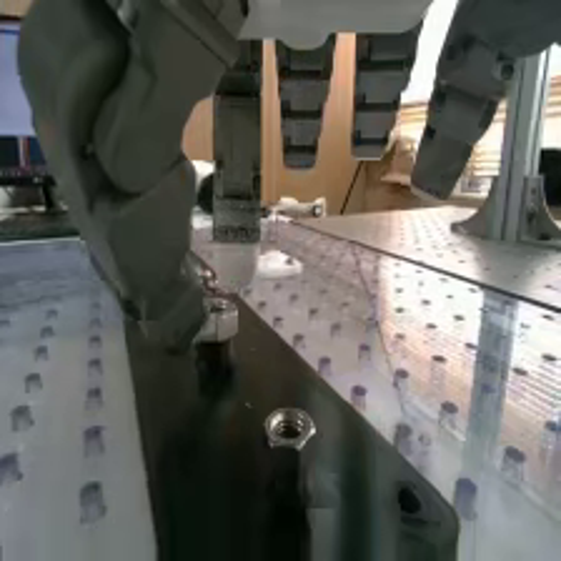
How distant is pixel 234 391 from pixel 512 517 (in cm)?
9.0

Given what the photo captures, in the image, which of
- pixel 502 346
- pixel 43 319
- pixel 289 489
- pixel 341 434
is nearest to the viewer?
pixel 289 489

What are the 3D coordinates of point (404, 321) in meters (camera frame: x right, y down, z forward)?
(0.072, 0.019, 0.204)

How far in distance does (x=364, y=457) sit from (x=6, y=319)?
0.22 meters

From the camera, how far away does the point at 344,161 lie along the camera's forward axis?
3.26 meters

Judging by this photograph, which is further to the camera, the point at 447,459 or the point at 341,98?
the point at 341,98

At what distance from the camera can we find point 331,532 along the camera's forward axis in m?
0.08

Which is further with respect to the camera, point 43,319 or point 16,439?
point 43,319

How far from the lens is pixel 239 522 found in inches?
3.25

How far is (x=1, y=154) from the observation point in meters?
0.88

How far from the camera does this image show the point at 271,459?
3.38 inches

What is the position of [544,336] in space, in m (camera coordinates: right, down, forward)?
(0.143, 0.024, 0.187)

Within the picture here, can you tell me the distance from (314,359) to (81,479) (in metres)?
0.10

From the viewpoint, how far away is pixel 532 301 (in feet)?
0.78

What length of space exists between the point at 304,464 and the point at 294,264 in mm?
208

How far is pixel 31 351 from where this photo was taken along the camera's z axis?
171mm

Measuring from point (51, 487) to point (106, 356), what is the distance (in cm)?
7.2

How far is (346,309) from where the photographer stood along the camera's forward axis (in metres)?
0.22

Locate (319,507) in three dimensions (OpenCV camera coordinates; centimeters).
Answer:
(0.9, 4.3, 8.6)

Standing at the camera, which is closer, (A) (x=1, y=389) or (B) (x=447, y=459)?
(B) (x=447, y=459)

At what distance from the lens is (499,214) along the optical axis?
1.352 feet

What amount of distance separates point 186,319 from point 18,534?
6.2 cm

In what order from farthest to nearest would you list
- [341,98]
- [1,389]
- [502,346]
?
[341,98] > [502,346] > [1,389]
